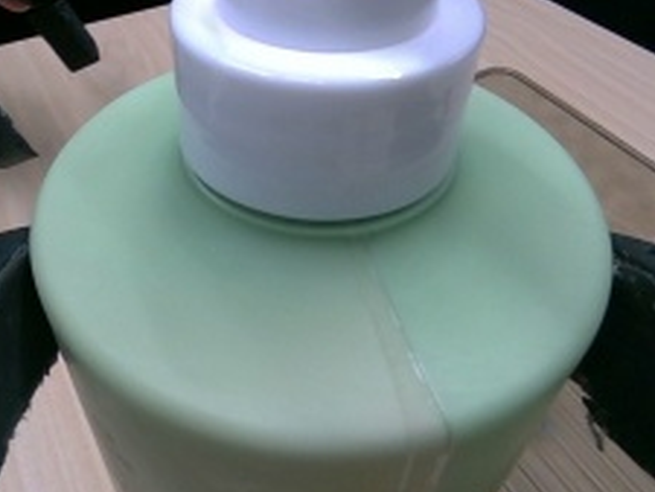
Query: The spot at (71, 21) and the bottle at pixel (318, 312): which one is nearer to the camera?
Result: bottle at pixel (318, 312)
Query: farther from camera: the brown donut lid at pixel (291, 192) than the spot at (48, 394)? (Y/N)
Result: no brown donut lid in view
